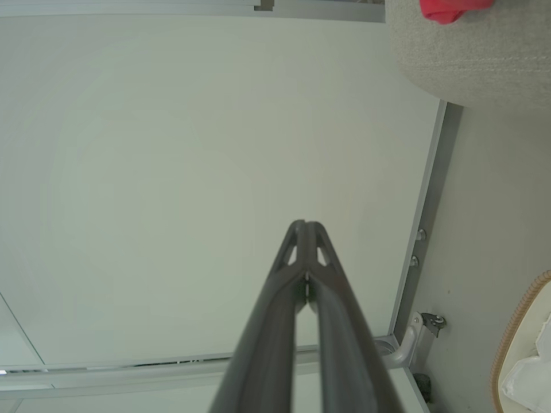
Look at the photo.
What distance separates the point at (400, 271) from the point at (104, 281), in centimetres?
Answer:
86.3 cm
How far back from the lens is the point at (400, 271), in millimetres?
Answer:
847 mm
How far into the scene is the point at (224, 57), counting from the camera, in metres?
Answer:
0.579 m
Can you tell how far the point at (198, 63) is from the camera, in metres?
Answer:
0.582 m
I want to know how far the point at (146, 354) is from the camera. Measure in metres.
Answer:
0.936 m
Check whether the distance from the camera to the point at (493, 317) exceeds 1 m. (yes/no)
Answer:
No
